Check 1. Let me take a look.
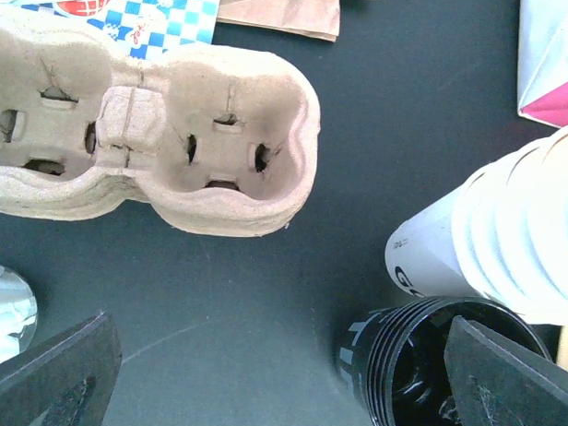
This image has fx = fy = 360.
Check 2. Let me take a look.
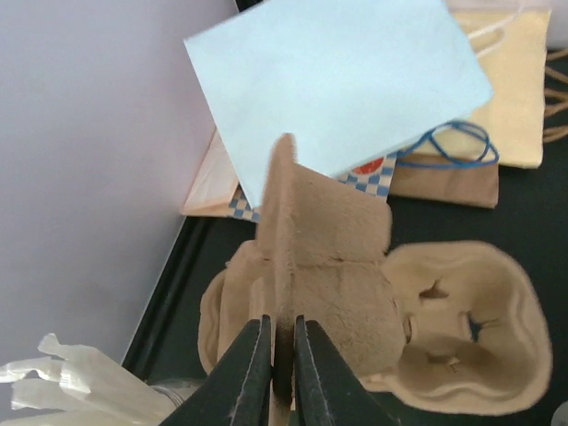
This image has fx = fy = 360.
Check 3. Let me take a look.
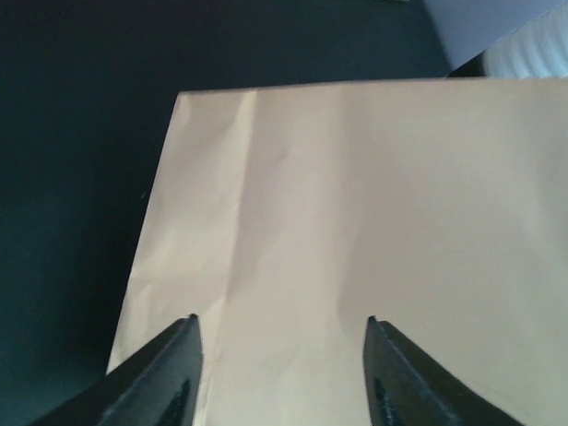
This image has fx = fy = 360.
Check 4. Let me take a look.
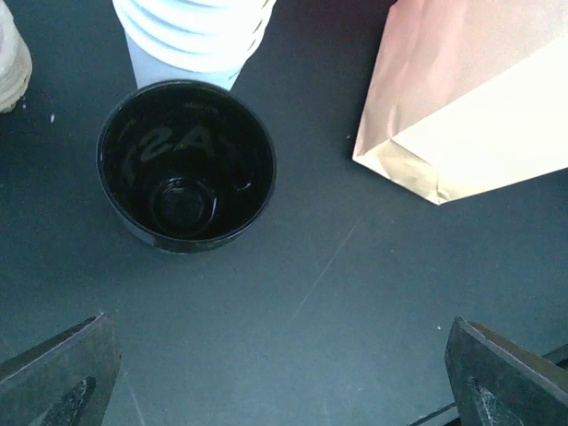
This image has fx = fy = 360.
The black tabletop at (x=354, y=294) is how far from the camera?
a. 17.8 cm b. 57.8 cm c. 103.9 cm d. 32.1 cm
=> d
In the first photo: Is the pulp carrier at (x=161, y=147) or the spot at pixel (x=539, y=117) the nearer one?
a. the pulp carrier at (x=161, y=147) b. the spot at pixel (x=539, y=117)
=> a
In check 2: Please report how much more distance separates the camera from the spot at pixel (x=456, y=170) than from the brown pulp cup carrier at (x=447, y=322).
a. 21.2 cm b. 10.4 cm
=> b
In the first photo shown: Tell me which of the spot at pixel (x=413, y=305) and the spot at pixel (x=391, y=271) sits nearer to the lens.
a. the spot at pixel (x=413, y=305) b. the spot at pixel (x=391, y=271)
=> a
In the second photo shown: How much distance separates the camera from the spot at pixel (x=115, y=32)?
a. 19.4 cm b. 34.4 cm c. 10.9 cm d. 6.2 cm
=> b
